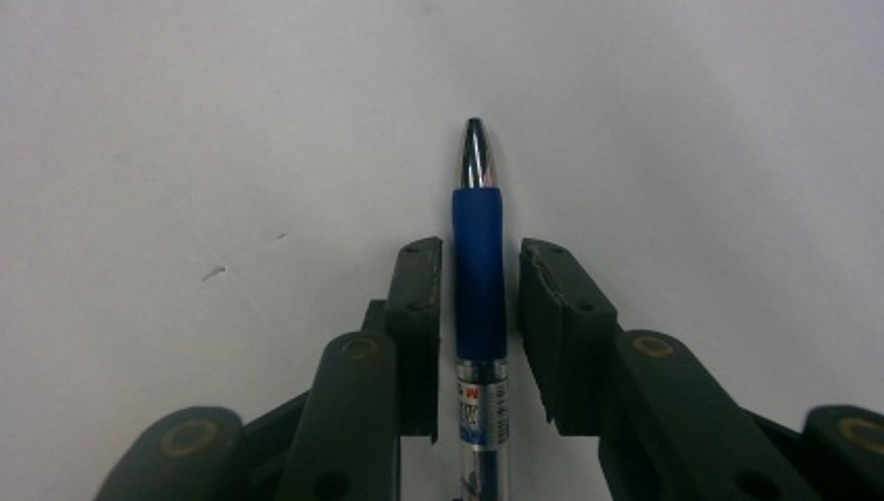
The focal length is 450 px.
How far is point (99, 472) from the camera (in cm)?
13.2
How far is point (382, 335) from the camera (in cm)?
7.5
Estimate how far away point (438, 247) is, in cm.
10.3
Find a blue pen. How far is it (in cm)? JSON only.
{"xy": [476, 205], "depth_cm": 10.2}
